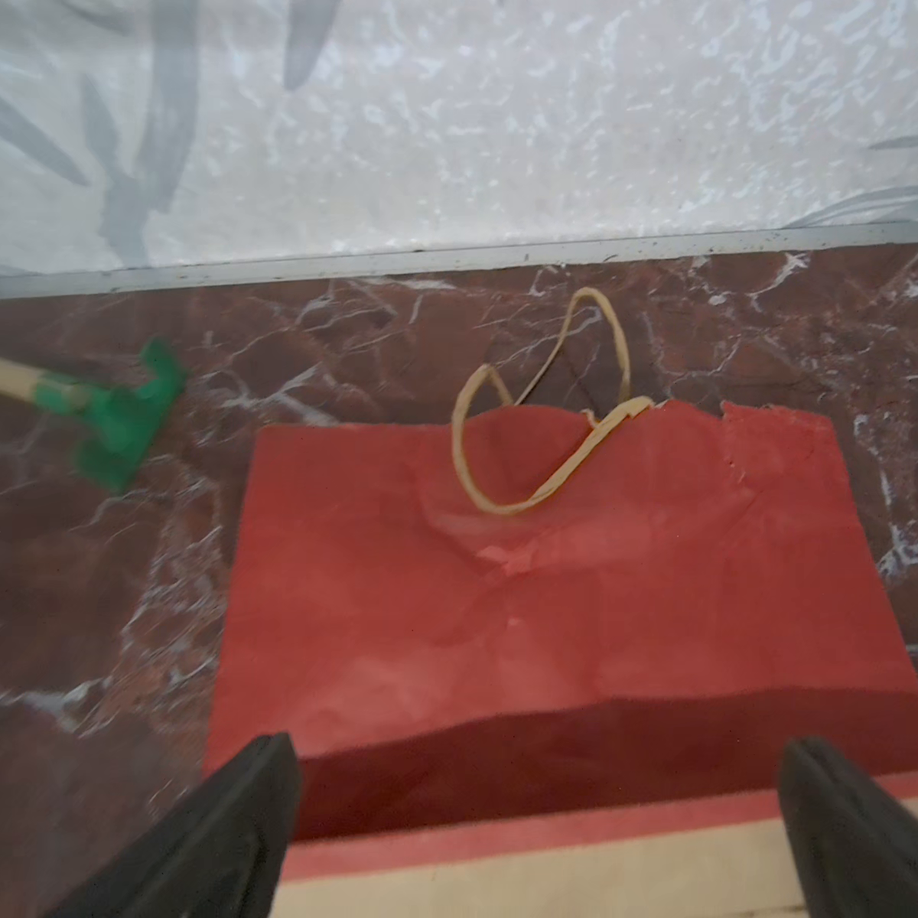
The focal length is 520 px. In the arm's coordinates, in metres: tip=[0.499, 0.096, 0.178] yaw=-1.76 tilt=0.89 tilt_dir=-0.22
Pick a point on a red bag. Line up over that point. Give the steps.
Red bag: pixel (548, 589)
Spot straight below the gripper: (520, 732)
Error right in the picture ≈ 0.011 m
Error up in the picture ≈ 0.058 m
Picture right, in the arm's axes = (cos(yaw), sin(yaw)) = (cos(-1.76), sin(-1.76)) = (-0.188, -0.982)
Picture up, in the arm's axes = (-sin(yaw), cos(yaw)) = (0.982, -0.188)
Move = error right · picture right + error up · picture up = 0.011 · (-0.188, -0.982) + 0.058 · (0.982, -0.188) = (0.055, -0.022) m
Target = tip + move = (0.499, 0.096) + (0.055, -0.022) = (0.554, 0.074) m
Length of the move = √(0.055² + (-0.022)²) = 0.059 m
Lined up before the move (within 0.02 m)? 0.059 ≥ 0.02, so no
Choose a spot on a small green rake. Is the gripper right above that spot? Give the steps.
Small green rake: pixel (119, 411)
Spot straight below the gripper: (520, 732)
Error right in the picture ≈ -0.221 m
Error up in the picture ≈ 0.143 m
Picture right, in the arm's axes = (cos(yaw), sin(yaw)) = (cos(-1.76), sin(-1.76)) = (-0.188, -0.982)
Picture up, in the arm's axes = (-sin(yaw), cos(yaw)) = (0.982, -0.188)
Move = error right · picture right + error up · picture up = -0.221 · (-0.188, -0.982) + 0.143 · (0.982, -0.188) = (0.182, 0.190) m
Target = tip + move = (0.499, 0.096) + (0.182, 0.190) = (0.681, 0.286) m
Length of the move = √(0.182² + 0.190²) = 0.263 m
Lined up (within 0.02 m)? 0.263 ≥ 0.02, so no
